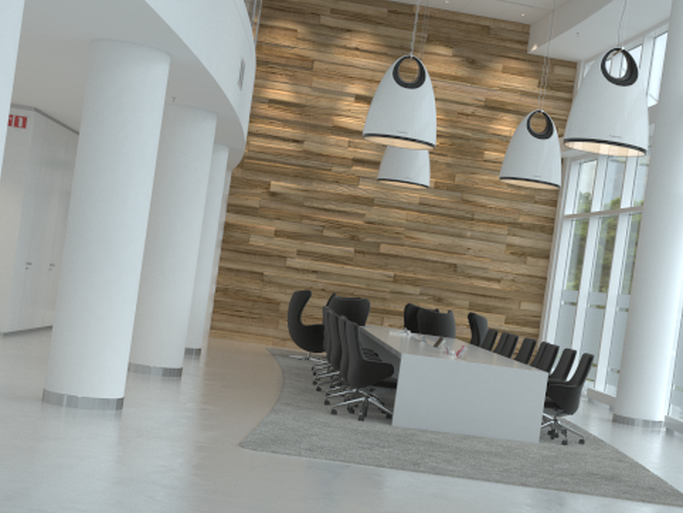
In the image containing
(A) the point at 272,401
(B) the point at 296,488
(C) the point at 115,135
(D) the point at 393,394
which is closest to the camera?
(B) the point at 296,488

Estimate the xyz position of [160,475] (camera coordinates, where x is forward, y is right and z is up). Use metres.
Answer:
(8.02, -1.12, -1.38)

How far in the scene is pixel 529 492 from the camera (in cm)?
921

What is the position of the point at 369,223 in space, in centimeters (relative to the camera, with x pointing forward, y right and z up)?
(2378, 53, 62)

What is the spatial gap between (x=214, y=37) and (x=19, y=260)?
6.94 meters

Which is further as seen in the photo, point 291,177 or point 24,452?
point 291,177

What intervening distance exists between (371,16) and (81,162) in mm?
13678

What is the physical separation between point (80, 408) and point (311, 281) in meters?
13.0

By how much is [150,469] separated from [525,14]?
54.7 ft

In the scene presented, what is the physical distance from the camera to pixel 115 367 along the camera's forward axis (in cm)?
1098

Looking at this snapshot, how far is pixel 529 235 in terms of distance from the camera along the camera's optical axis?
78.1ft

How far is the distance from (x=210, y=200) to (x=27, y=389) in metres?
7.18

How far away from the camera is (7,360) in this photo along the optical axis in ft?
46.6

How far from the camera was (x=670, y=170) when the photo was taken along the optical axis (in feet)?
53.8

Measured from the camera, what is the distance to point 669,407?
17.2 m

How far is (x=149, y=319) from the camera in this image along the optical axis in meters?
14.7

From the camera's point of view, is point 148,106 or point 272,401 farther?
point 272,401

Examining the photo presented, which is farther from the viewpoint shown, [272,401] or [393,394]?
[393,394]

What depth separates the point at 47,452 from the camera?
8.38m

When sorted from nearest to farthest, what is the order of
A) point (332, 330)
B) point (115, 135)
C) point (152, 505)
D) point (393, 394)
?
1. point (152, 505)
2. point (115, 135)
3. point (332, 330)
4. point (393, 394)

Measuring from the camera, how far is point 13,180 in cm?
1752

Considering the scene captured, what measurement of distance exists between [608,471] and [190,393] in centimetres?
455

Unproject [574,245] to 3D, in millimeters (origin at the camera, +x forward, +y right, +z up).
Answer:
(23158, 4338, 204)
